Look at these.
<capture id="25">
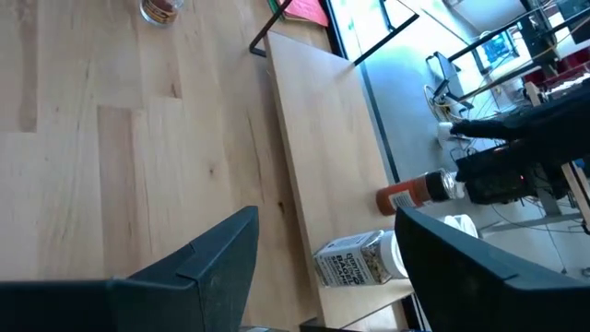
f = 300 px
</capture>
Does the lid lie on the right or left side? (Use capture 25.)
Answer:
Right
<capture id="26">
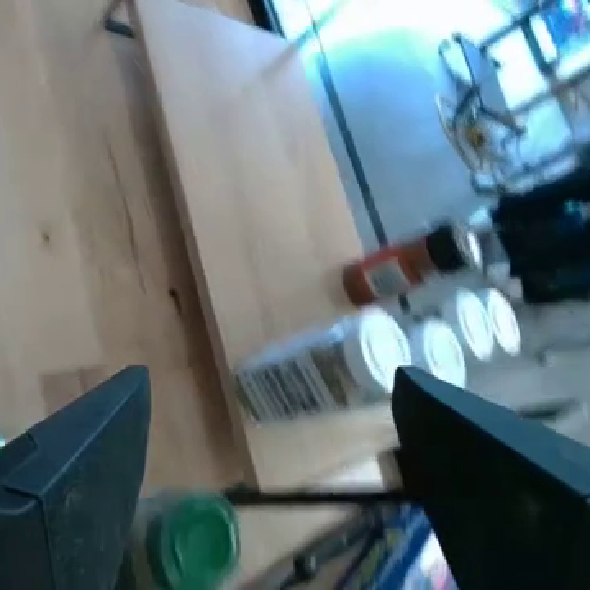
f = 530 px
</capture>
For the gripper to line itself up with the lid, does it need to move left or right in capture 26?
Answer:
Left
